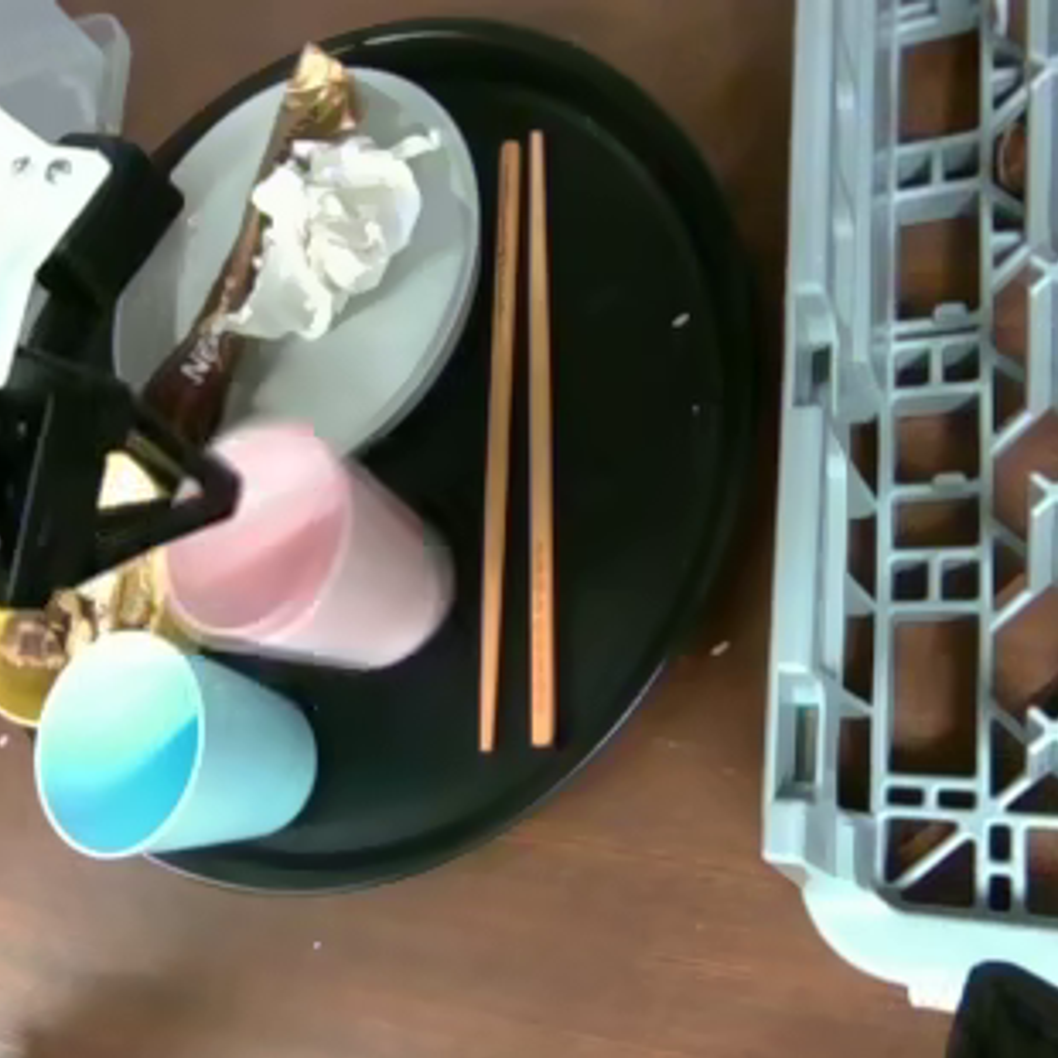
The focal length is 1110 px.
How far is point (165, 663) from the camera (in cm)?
39.2
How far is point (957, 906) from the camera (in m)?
0.310
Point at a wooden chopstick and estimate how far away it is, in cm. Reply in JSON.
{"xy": [510, 151], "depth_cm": 44.0}
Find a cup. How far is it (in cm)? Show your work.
Pixel: (168, 715)
Edge pixels: (36, 756), (303, 722)
Size in the image = √((303 − 36)² + (756 − 722)²) = 269 px
True size ≈ 9.8 cm
Depth = focal length × true size / size in the image = 1110 × 9.8 / 269 = 40.4 cm
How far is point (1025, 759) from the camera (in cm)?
30.7
